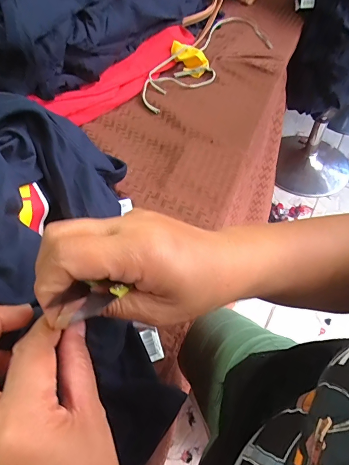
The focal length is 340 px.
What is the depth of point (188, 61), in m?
0.703
